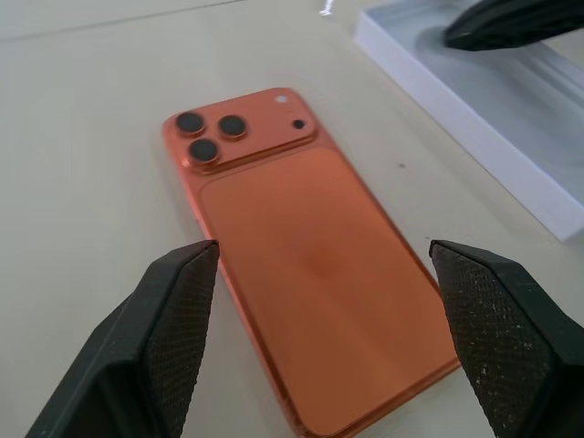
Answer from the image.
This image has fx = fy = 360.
Query: From the phone at (x=301, y=283), how far is the spot at (x=429, y=56)? Roughly is fine.
Result: 19 centimetres
Query: How much further from the camera does the phone at (x=301, y=283) appear to be than the spot at (x=522, y=415)? Roughly is fine.
Result: 8 centimetres
Query: What depth would a depth sensor at the camera report for the spot at (x=286, y=420)? Roughly is fine.
Result: 12 centimetres
Query: What's the range from the camera to the spot at (x=152, y=166)? Roughly is fine.
Result: 18 centimetres
Query: How far does the camera sit from the spot at (x=504, y=394)? Roughly is fine.
Result: 7 centimetres
